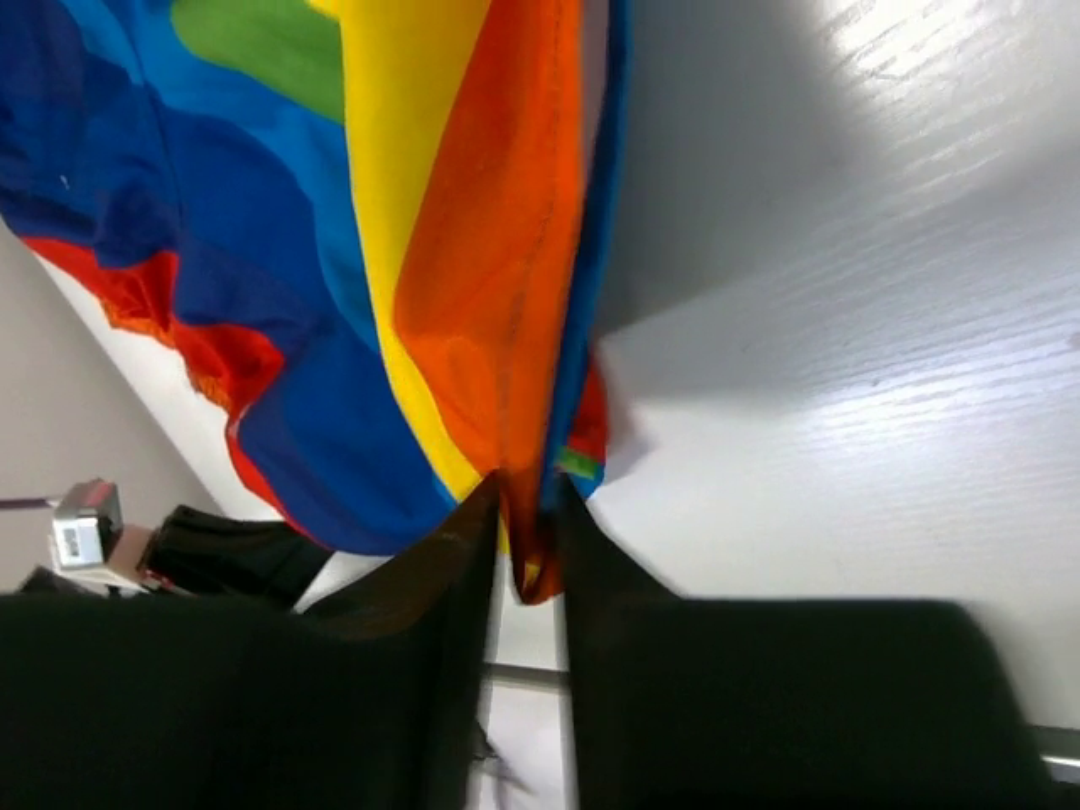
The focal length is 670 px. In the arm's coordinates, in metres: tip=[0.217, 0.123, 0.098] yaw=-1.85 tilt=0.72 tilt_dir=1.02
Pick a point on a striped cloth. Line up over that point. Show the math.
Striped cloth: at (340, 253)
Spot straight below the gripper: (719, 328)
Offset right in the image ≈ -0.147 m
Offset up in the image ≈ -0.012 m (measured parallel to the ground, though from here the point appears above the landing spot)
Image right, in the arm's axes = (cos(yaw), sin(yaw)) = (cos(-1.85), sin(-1.85)) = (-0.276, -0.961)
Image up, in the arm's axes = (-sin(yaw), cos(yaw)) = (0.961, -0.276)
Move = offset right × image right + offset up × image up = -0.147 × (-0.276, -0.961) + (-0.012) × (0.961, -0.276) = (0.029, 0.145) m
Goal = tip + move = (0.217, 0.123) + (0.029, 0.145) = (0.246, 0.268) m
Distance to move = √(0.029² + 0.145²) = 0.148 m
Lined up to begin with (within 0.02 m)? 0.148 ≥ 0.02, so no
